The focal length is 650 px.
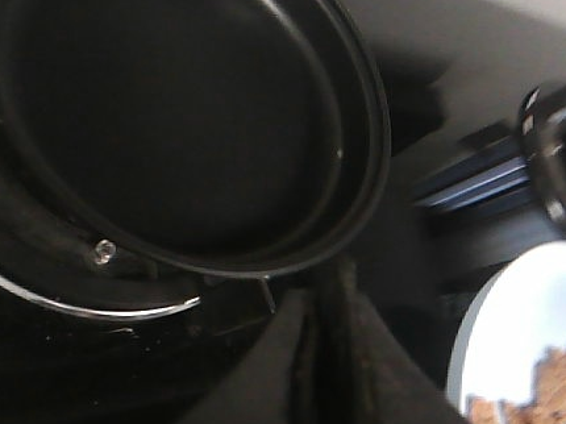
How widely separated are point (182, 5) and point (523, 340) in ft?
0.80

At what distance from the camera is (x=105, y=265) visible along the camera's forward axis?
0.28m

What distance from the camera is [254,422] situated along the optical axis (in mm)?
71

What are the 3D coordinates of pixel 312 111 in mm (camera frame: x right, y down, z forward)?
(14, -46, 297)

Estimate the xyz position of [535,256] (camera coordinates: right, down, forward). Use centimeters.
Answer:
(13.3, 2.3, 33.5)

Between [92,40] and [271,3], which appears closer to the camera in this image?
[92,40]

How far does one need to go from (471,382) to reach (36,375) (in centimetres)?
19.0

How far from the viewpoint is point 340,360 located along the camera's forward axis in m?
0.09

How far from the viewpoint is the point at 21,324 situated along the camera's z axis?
10.45 inches

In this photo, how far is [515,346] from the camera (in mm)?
344

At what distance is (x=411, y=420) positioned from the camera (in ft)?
0.24

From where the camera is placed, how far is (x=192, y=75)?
27.3 centimetres

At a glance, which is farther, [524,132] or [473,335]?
[524,132]

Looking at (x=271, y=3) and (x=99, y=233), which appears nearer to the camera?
(x=99, y=233)

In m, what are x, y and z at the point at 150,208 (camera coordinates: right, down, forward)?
(-0.048, -0.001, 0.240)

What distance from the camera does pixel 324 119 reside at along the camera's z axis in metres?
0.29

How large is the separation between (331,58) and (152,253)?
0.14 m

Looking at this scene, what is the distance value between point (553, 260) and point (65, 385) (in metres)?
0.25

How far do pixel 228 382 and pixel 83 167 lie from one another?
0.17 m

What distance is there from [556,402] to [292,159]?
0.20 meters

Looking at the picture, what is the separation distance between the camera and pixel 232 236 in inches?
10.03

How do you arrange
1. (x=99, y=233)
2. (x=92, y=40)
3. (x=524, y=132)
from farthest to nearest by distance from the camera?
(x=524, y=132) > (x=92, y=40) > (x=99, y=233)

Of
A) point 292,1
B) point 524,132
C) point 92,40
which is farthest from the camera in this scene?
point 524,132
